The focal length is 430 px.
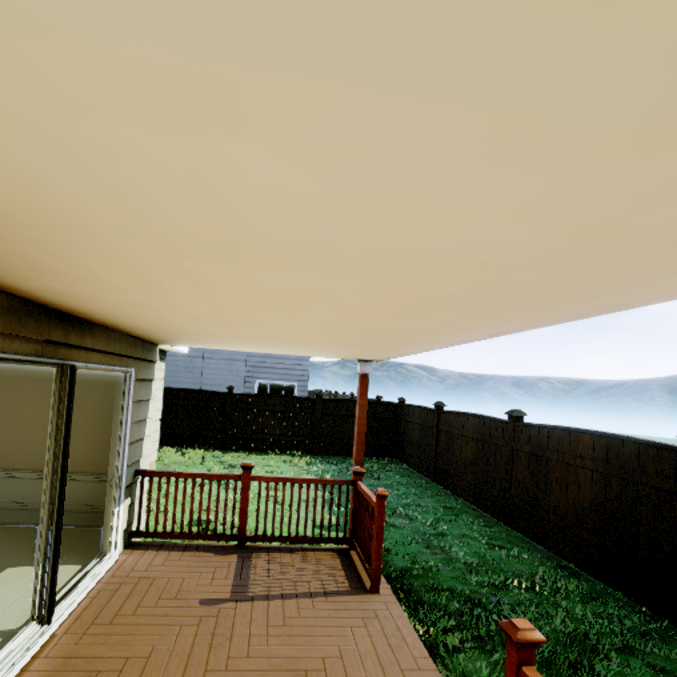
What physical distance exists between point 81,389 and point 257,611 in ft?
12.3

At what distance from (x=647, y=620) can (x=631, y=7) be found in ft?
21.4

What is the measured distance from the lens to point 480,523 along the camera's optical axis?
8185 millimetres

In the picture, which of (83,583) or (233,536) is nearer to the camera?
(83,583)

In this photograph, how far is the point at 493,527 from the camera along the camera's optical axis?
316 inches

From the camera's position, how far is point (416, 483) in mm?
11413

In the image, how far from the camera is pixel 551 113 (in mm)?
680

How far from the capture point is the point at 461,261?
1.40 meters

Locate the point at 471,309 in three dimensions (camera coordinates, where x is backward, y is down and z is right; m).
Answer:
(-2.14, -0.13, 0.64)

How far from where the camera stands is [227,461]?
12.4m

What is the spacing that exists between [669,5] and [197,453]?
14.3 metres

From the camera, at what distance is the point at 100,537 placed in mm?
4994

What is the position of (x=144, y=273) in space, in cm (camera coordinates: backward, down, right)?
(-181, -27, -83)

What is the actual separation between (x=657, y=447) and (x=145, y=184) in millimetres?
6348

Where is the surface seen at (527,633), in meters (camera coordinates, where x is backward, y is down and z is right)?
(-1.84, 1.31, 0.83)

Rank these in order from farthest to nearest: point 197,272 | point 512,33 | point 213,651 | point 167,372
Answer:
point 167,372, point 213,651, point 197,272, point 512,33

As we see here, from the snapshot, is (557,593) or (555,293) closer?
(555,293)

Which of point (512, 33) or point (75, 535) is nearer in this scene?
point (512, 33)

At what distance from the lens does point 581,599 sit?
527 cm

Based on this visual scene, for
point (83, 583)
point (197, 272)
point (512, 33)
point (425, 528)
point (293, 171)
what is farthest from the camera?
point (425, 528)

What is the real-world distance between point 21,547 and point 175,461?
7.44m

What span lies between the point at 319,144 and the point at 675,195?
716 millimetres

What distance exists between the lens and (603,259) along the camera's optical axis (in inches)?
51.4
